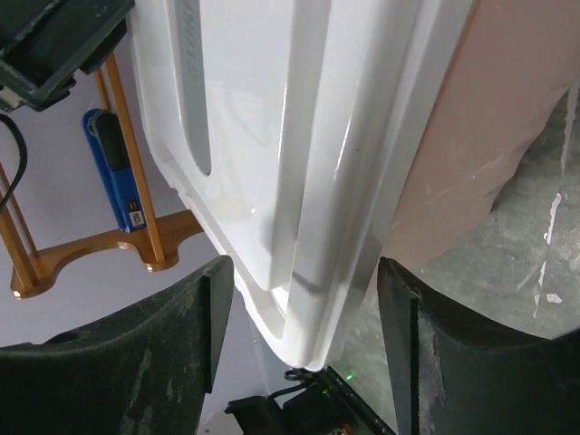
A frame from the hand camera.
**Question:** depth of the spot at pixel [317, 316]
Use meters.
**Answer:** It's about 0.145 meters away.

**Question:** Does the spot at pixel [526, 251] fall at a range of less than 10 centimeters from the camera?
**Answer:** No.

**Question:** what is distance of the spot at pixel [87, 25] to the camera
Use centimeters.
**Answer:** Somewhere near 20.7 centimeters.

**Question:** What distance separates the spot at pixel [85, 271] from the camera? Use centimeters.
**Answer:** The spot at pixel [85, 271] sits about 60.8 centimeters away.

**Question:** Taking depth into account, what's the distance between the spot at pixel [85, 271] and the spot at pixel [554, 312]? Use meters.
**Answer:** Estimated: 0.601 meters.

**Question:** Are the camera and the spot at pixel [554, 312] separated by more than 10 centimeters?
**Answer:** Yes.

